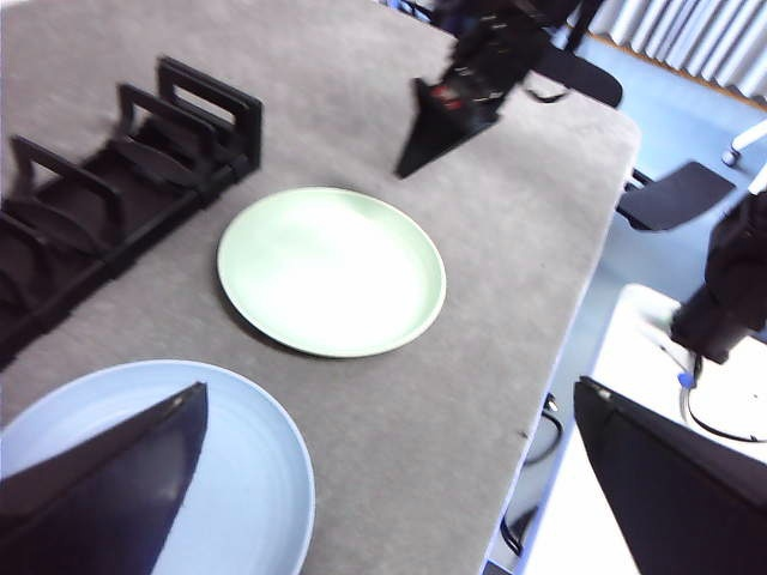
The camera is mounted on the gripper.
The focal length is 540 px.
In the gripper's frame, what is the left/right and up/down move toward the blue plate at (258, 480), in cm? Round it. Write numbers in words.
left nine centimetres, down eighteen centimetres
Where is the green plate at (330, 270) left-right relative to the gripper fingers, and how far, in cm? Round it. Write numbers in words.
left six centimetres
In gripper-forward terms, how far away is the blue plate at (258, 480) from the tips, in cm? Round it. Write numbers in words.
eighteen centimetres
